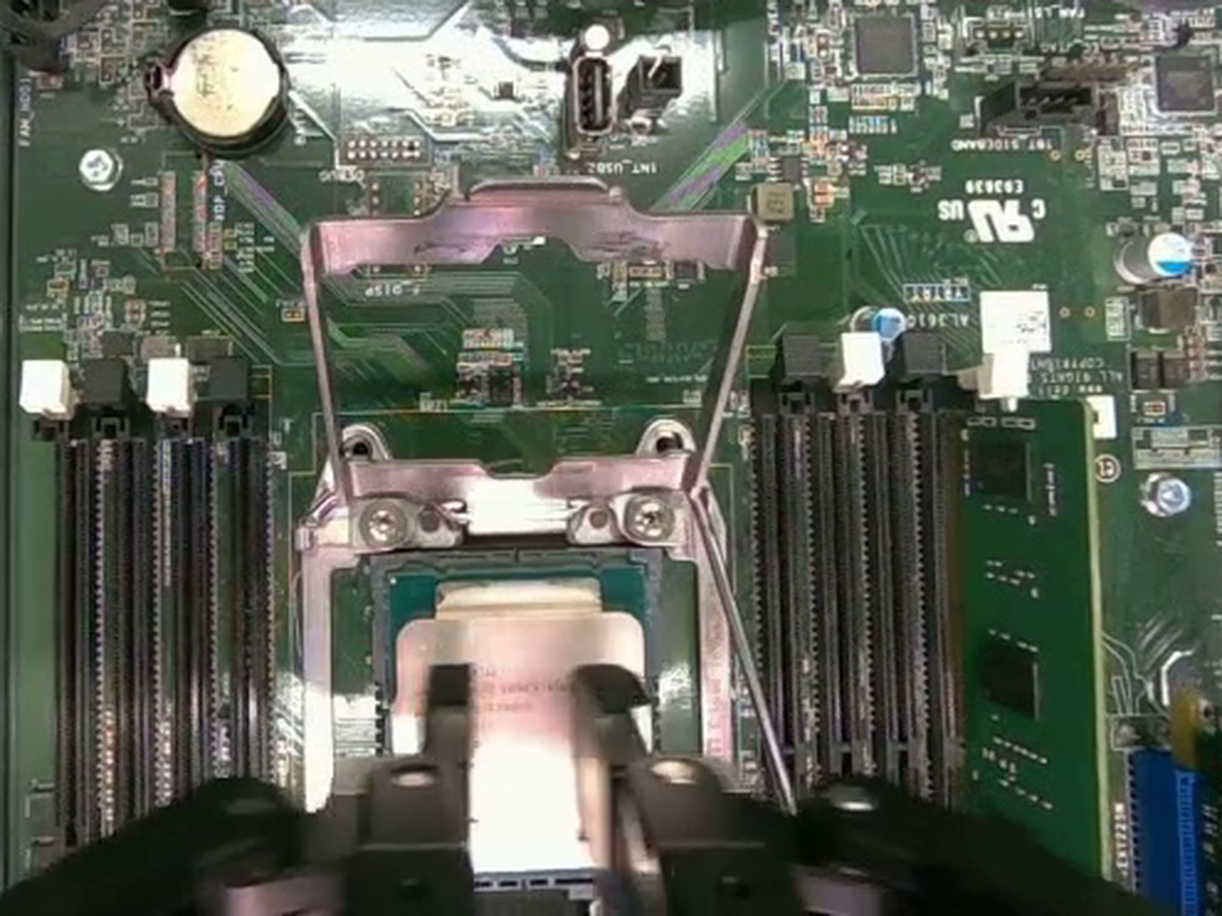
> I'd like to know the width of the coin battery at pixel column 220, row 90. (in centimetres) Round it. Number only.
2
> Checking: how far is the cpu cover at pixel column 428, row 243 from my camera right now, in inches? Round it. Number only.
7
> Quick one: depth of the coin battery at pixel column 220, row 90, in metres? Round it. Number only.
0.17
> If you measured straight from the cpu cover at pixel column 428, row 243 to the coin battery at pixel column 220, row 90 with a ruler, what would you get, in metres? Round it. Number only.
0.05
